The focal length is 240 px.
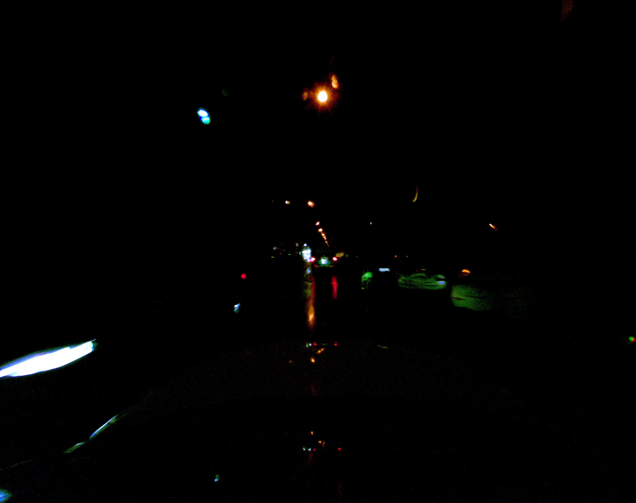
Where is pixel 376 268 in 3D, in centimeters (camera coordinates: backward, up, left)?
(-993, -76, -227)

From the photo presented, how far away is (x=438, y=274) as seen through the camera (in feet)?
21.1

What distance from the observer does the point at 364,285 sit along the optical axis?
8.93m

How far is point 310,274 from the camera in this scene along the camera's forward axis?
49.1 ft

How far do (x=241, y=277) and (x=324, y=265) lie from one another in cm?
1122

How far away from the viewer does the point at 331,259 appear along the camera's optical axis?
1722cm

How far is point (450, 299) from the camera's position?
4643 millimetres

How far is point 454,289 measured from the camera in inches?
184

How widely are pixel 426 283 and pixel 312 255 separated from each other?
37.0 ft

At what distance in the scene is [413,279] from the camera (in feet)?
22.9

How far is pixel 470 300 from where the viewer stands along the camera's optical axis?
4.36 m

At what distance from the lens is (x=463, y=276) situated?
451 centimetres

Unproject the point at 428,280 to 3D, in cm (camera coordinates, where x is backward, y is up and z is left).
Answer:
(-661, -84, -293)

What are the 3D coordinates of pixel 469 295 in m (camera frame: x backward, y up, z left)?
(-4.40, -0.82, -2.72)

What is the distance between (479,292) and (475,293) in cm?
7
